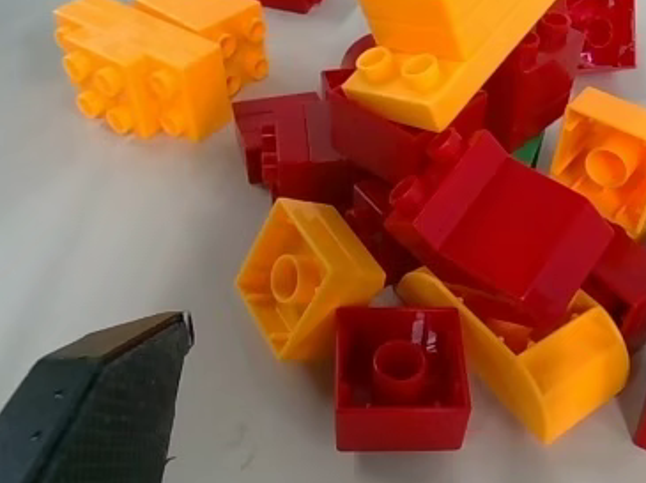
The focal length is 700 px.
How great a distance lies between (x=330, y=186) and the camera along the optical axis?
0.207 metres

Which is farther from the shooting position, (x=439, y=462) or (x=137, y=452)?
(x=439, y=462)

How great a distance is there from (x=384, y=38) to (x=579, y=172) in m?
0.073

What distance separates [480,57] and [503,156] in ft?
0.076

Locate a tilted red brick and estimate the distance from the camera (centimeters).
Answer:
(505, 225), 15.6 centimeters

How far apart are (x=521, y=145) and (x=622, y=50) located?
0.102m

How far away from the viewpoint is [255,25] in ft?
0.842

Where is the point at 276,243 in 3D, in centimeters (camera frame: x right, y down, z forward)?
(-1.2, 0.1, 18.5)

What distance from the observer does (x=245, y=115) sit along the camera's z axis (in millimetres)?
224

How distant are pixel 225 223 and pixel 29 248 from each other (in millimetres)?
59

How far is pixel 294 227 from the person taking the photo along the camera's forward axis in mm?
180

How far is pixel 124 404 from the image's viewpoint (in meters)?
0.080

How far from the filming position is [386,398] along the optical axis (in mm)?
155

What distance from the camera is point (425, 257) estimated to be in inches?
6.59

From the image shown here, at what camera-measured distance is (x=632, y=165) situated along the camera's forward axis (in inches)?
7.31

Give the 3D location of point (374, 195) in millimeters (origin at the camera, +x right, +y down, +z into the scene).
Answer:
(14, -12, 189)

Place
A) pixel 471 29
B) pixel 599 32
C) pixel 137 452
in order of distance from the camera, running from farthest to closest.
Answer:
pixel 599 32 → pixel 471 29 → pixel 137 452

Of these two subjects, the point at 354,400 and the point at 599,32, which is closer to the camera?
the point at 354,400
